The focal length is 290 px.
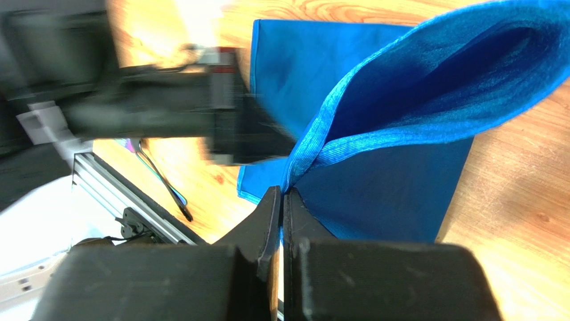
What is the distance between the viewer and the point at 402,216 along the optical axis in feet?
0.997

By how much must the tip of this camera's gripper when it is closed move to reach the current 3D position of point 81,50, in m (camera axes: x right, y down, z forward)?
(-0.124, -0.085, 0.027)

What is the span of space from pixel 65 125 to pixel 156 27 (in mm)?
315

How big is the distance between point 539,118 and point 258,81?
29.0cm

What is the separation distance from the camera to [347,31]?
30.7 cm

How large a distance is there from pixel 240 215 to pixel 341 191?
170 millimetres

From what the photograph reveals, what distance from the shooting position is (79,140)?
21.9 centimetres

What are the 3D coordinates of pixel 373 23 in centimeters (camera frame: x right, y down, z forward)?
(9.5, -13.9, 29.3)

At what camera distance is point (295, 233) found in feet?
0.281

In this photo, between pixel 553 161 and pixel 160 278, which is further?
pixel 553 161

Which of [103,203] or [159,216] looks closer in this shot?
[159,216]

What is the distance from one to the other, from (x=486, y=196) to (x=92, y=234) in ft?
2.487

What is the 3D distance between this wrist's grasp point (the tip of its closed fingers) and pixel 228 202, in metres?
0.301

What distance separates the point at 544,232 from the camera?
0.249 m

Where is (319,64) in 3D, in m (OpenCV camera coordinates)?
(0.044, -0.108, 0.327)

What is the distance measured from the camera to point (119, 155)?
567 millimetres

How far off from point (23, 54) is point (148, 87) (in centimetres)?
7.6

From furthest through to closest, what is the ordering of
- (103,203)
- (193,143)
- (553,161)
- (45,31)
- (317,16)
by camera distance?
(103,203), (193,143), (317,16), (553,161), (45,31)

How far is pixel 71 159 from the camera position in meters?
0.216

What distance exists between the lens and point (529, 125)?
0.244 metres

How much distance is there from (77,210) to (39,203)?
0.076m

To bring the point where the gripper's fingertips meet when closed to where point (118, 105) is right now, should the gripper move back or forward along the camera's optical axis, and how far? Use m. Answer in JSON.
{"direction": "forward", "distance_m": 0.067}

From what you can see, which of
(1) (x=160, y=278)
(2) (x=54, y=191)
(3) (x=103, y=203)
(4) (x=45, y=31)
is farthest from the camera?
(2) (x=54, y=191)

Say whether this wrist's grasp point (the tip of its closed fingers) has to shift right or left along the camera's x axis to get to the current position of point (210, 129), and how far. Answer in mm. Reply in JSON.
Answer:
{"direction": "left", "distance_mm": 59}

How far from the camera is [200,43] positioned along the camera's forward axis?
0.416 m

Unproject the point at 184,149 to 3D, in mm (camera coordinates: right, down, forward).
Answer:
(-158, -16, 468)

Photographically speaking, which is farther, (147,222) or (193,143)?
(147,222)
